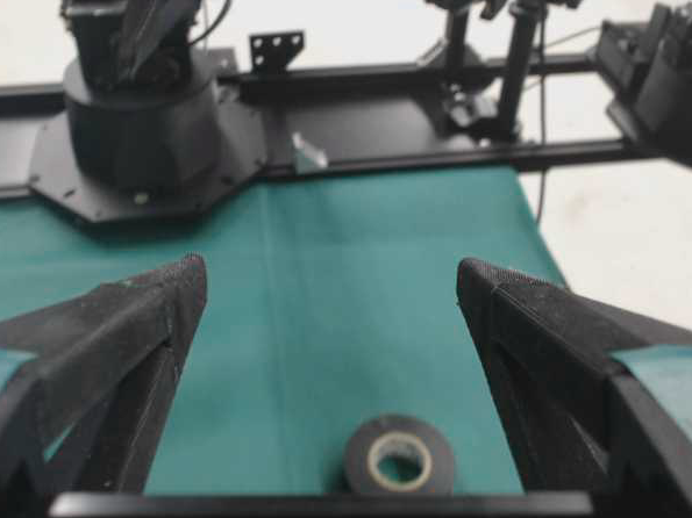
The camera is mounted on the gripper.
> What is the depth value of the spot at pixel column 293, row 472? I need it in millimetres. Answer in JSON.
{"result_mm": 460}
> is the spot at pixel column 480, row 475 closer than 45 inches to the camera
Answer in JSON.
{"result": true}
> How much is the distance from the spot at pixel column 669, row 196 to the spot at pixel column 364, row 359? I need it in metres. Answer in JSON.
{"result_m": 1.759}
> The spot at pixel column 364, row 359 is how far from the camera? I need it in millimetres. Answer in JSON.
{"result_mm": 530}
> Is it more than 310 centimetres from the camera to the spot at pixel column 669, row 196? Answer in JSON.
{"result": false}
